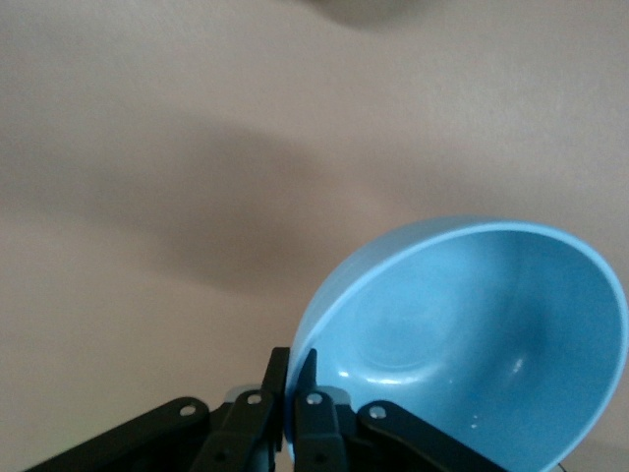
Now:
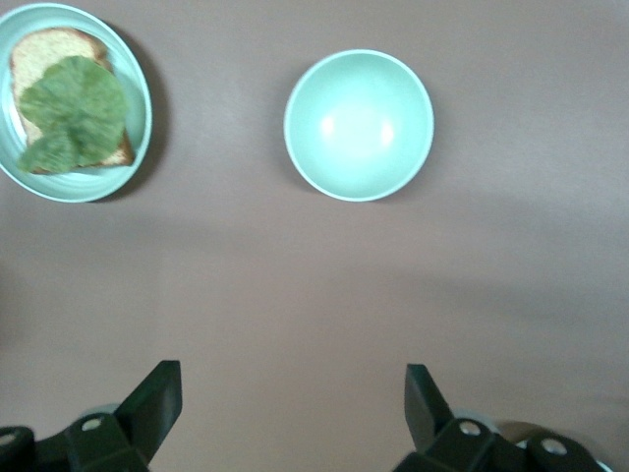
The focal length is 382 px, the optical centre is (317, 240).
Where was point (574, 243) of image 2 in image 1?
[596, 134]
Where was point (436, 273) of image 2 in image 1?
[416, 152]
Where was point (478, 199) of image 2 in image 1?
[494, 46]
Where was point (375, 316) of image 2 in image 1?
[324, 204]
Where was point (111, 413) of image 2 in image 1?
on the gripper
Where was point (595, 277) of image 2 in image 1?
[605, 184]
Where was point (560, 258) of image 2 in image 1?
[574, 152]
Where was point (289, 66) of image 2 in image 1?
out of view
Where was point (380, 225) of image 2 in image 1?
[351, 66]
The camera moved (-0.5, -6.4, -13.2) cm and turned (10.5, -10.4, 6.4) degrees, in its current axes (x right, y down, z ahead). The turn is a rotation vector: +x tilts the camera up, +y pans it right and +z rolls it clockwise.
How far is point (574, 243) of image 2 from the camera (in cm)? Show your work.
In image 1: (596, 134)
Lens distortion: small
Without the rotation = (596, 134) rotated by (-10.5, 10.4, -6.4) degrees = (691, 158)
Shift in x = 691 - 574 = 117 px
Pixels from centre = 691 - 317 = 374 px
Depth = (focal length * move right - pixels from centre * move ahead) / shift = (382 * (-0.5) - 374 * (-13.2)) / 117 = (-191 - (-4936.8)) / 117 = 4745.8 / 117 = 40.6 cm
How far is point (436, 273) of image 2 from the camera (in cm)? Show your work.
In image 1: (416, 152)
Lens distortion: small
Without the rotation = (416, 152) rotated by (-10.5, 10.4, -6.4) degrees = (483, 206)
Shift in y = 206 - 273 = -67 px
Pixels from centre = 206 - 240 = -34 px
Depth = (focal length * move down - pixels from centre * move ahead) / shift = (382 * (-6.4) - (-34) * (-13.2)) / (-67) = (-2444.8 - 448.8) / (-67) = -2893.6 / (-67) = 43.2 cm
